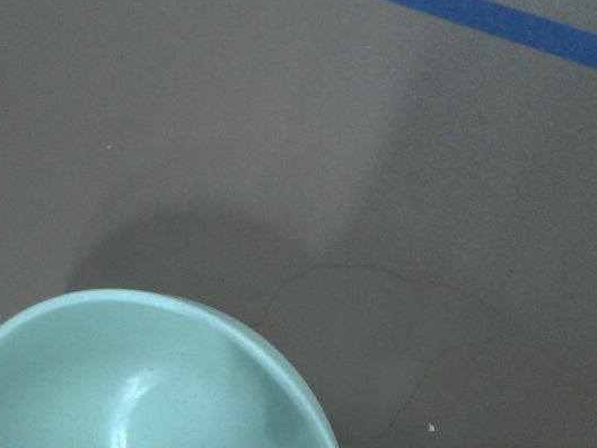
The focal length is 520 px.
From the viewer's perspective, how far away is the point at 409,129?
0.607 ft

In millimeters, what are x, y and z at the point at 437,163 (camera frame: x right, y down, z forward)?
(48, -21, 183)

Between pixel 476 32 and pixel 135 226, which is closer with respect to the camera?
pixel 476 32

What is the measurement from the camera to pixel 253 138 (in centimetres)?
19.5

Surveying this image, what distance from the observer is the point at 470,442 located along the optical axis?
0.594 ft

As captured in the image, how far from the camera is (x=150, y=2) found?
0.664 ft

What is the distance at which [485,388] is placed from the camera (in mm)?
180

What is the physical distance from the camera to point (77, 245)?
0.208m

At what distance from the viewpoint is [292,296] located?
0.631 ft

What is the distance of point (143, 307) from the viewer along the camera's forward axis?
14.8 centimetres

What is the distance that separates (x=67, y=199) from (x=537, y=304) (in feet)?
0.595

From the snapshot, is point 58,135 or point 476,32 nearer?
point 476,32

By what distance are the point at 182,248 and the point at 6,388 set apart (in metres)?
0.075

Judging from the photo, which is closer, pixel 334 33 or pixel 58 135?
pixel 334 33

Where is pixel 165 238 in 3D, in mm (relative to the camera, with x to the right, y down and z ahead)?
(-52, 6, 201)

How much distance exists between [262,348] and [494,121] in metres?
0.109

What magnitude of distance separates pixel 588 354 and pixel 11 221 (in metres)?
0.224

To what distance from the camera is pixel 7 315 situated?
0.214 m

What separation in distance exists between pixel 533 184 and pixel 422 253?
0.140 ft

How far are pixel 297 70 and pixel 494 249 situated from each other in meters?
0.094

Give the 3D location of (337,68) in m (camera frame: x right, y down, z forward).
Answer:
(0.014, -0.056, 0.189)
